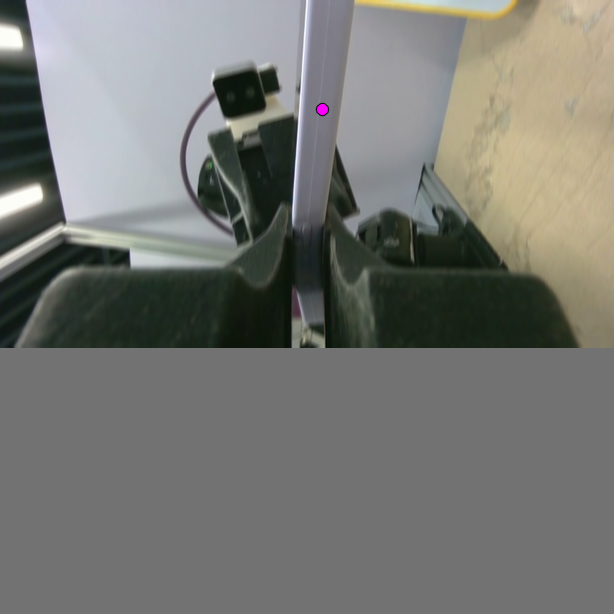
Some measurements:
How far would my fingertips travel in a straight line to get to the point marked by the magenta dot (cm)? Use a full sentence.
From the fingertips, the distance to the point marked by the magenta dot comes to 6.8 cm.

